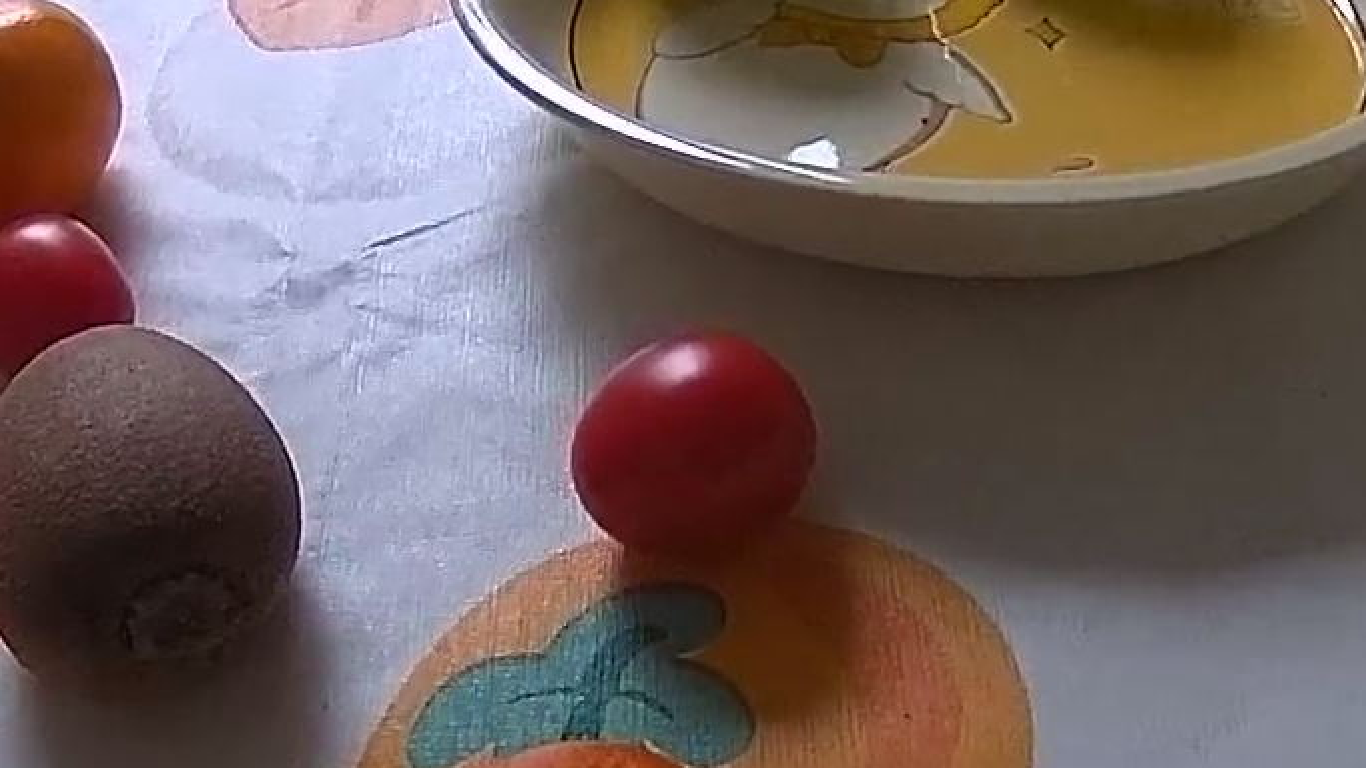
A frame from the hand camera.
Q1. Quick check: width of the red tomato @ (703,434)?
A1. roughly 1.3 in

Q2. Straight-line distance, the red tomato @ (703,434) to the kiwi @ (133,490)?
A2. Just about 3.0 in.

